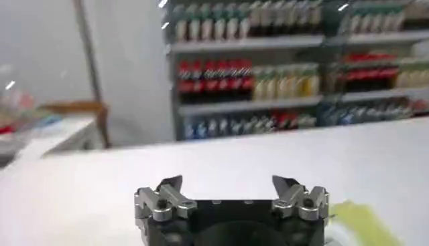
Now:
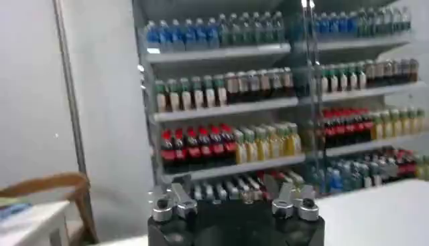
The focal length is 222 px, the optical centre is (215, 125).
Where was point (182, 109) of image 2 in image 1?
[201, 40]
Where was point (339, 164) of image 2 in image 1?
[353, 110]
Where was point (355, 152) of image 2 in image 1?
[370, 99]
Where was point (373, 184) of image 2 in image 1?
hidden
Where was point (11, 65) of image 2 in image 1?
out of view
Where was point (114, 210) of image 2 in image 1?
[130, 139]
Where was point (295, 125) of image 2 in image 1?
[316, 66]
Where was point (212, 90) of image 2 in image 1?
[234, 21]
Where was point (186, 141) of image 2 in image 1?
[203, 74]
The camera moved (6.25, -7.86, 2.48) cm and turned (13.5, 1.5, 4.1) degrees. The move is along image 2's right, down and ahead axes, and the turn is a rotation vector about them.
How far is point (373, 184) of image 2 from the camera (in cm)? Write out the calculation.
Same point in image 1: hidden, so can't triangulate
Depth ≈ 152.7 cm
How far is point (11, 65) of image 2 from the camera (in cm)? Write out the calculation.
Same point in image 1: out of view, so can't triangulate
Depth ≈ 162.1 cm
